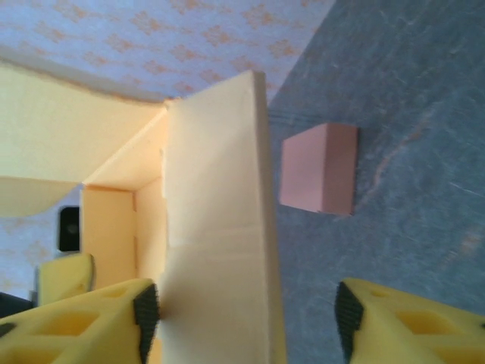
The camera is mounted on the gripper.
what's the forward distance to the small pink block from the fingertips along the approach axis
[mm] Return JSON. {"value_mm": 243}
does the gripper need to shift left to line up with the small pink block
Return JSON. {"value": false}
